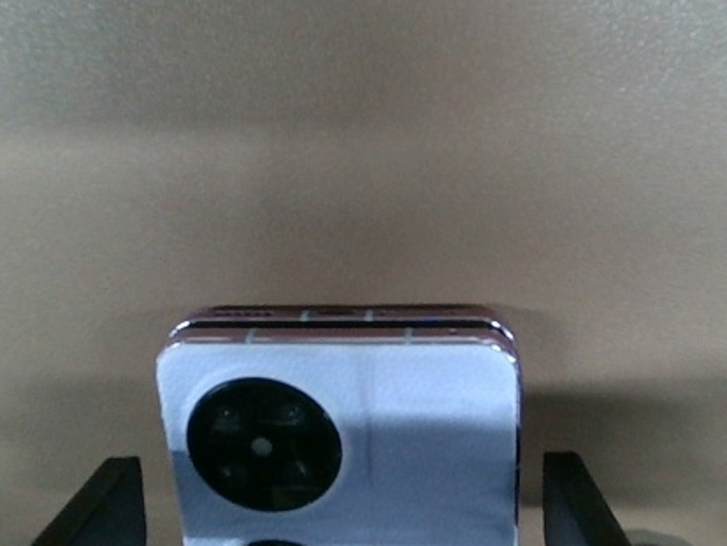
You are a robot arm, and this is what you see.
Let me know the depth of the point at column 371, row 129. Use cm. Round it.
It's about 13 cm away.
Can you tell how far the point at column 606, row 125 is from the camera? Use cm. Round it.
The camera is 12 cm from the point at column 606, row 125.
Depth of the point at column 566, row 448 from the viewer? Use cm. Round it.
It's roughly 15 cm from the lens.
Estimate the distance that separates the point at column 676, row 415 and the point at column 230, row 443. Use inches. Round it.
4 in
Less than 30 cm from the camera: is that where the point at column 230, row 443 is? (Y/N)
Y
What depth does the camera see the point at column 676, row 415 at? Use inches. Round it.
Close to 6 in.
